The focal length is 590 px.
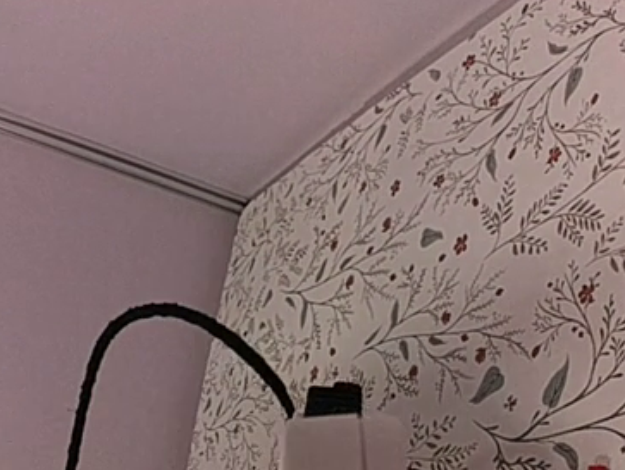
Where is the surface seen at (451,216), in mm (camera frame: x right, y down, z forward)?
(117, -17, 487)

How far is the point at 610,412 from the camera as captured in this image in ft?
0.938

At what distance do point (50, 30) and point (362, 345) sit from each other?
1.904 feet

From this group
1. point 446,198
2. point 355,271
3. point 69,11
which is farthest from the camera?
point 69,11

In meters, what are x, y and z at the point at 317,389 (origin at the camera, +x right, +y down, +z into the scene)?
(0.002, 0.066, 0.245)

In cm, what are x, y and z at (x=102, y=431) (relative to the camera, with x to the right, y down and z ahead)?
(-34.8, 31.7, 88.8)

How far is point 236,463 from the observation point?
716 mm

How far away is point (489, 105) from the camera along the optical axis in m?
0.487

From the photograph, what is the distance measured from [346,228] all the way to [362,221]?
3.1cm

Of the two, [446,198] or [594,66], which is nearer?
[594,66]

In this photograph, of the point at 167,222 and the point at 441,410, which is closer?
the point at 441,410

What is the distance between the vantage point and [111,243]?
991mm

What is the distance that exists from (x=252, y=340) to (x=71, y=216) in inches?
16.44

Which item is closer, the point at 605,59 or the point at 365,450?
the point at 365,450

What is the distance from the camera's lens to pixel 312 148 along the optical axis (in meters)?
0.865

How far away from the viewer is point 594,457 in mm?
283

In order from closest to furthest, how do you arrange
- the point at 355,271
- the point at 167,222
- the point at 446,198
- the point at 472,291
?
the point at 472,291 → the point at 446,198 → the point at 355,271 → the point at 167,222

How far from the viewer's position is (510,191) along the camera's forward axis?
42.8cm

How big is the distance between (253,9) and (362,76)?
0.157 metres

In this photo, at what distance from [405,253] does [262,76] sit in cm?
34.1

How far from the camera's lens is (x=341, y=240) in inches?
25.83

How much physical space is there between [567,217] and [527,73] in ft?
0.496

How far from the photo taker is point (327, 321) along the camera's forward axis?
624 mm
